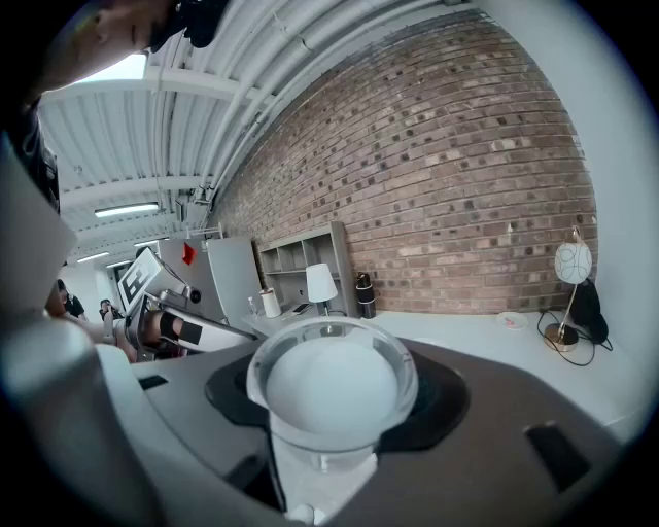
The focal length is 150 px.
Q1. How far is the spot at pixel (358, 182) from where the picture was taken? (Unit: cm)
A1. 83.7 cm.

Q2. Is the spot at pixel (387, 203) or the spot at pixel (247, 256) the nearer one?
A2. The spot at pixel (387, 203).

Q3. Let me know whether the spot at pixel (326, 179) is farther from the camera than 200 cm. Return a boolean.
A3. False

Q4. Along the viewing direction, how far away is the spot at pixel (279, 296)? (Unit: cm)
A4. 149.6 cm.

